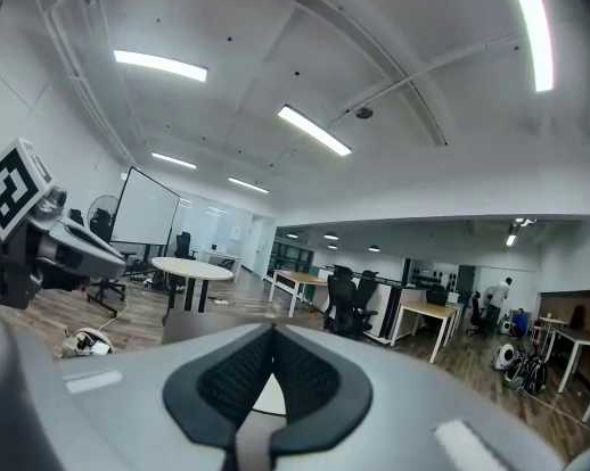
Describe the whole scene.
A gripper with dark, textured fingers fills the bottom of the view, and another device with a black-and-white marker is at the left. Beyond them is a room with a wooden-looking floor, a whiteboard, a pale round-looking table, several desks and black office chairs. Bright strip lights hang from the ceiling, and a person in a light top stands at the far right.
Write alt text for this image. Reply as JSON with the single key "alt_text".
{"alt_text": "Fisheye view over a grey gripper with black fingers, looking into an open workspace with tables, black chairs and strip lights."}
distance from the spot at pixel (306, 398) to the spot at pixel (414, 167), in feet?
about 11.4 feet
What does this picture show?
It shows a wide-angle view of an office-like room with tables, chairs and a whiteboard, seen past a gripper with black fingers.
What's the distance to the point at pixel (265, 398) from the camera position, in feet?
about 1.1 feet
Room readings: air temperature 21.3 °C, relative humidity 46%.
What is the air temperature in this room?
The air temperature is 21.3 °C.
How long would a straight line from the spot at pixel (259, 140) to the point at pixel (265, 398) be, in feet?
about 14.2 feet
